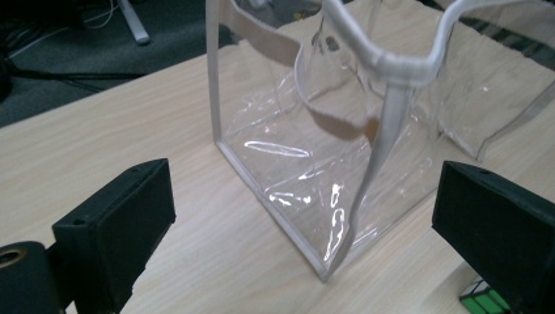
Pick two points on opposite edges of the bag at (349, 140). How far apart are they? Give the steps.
True size ~ 34.5 cm
Edges: (215, 140), (494, 140)
Size in the image = 494 - 215 = 279 px
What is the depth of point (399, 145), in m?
0.352
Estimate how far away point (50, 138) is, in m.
0.349
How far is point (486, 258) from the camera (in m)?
0.068
